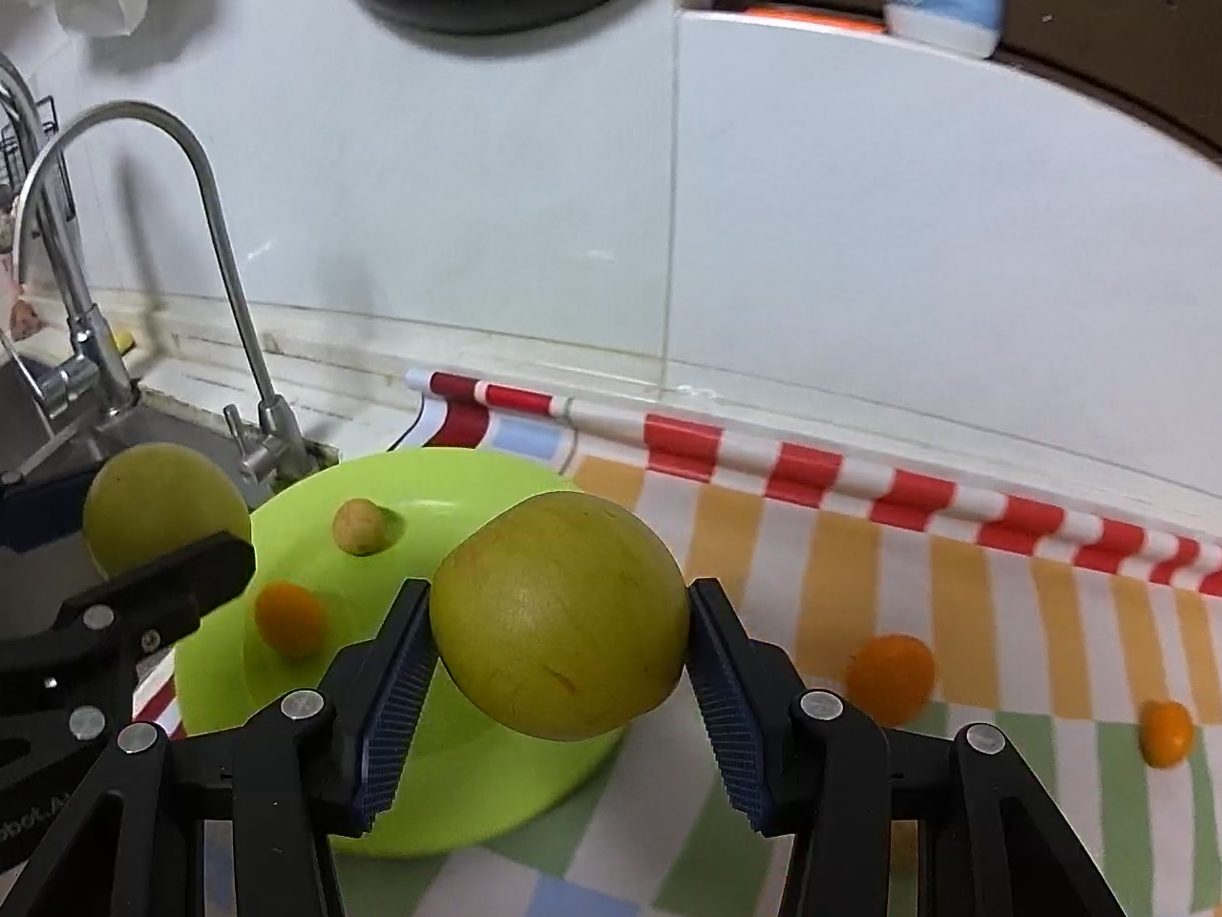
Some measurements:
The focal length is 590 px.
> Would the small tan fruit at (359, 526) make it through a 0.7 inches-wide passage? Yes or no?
no
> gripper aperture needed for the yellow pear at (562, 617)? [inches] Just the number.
1.9
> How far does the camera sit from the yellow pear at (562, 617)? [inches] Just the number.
3.7
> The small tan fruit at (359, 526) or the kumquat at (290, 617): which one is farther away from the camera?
small tan fruit
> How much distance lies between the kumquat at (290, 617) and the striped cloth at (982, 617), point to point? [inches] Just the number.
13.2
